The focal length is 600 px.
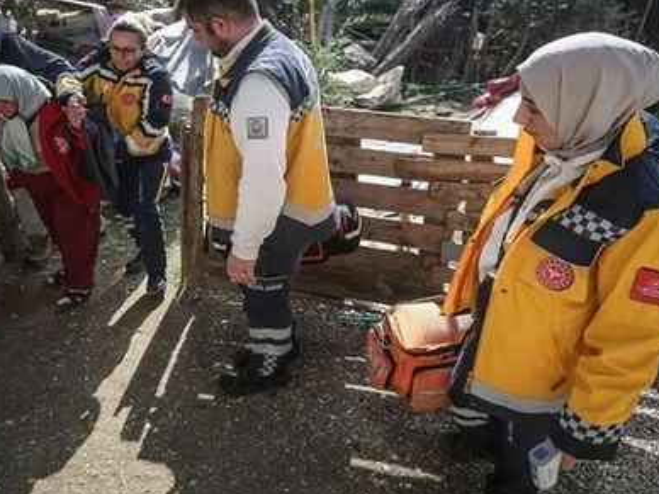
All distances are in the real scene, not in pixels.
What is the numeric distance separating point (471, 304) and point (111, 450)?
1913mm

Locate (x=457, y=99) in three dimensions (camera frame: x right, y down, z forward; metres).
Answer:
(2.23, -2.59, 10.56)

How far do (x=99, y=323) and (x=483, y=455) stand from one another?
253 centimetres

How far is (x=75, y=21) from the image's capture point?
843 cm

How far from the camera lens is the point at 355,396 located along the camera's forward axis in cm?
338

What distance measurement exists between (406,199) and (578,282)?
192 centimetres

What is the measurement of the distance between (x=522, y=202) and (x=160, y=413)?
2.21m

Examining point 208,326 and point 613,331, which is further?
point 208,326

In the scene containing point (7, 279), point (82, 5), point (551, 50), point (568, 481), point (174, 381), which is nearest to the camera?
point (551, 50)

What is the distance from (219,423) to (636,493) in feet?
6.54

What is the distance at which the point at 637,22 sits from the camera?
12.9 metres

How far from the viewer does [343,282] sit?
159 inches

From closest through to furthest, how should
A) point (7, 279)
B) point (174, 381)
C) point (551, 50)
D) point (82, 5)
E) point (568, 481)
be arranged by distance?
point (551, 50) → point (568, 481) → point (174, 381) → point (7, 279) → point (82, 5)

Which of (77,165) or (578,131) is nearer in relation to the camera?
(578,131)

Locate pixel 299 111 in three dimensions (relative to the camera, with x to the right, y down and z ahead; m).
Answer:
(-0.13, -0.59, 2.58)

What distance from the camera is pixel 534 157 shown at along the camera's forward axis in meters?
2.17

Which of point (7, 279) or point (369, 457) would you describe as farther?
point (7, 279)

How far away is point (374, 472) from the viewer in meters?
2.91

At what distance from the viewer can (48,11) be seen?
8460mm

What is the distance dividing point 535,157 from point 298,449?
1.81m

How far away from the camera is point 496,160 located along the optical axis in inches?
139

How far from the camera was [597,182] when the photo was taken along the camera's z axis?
1773mm

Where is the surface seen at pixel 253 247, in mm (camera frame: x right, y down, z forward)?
(-331, -1, 2619)
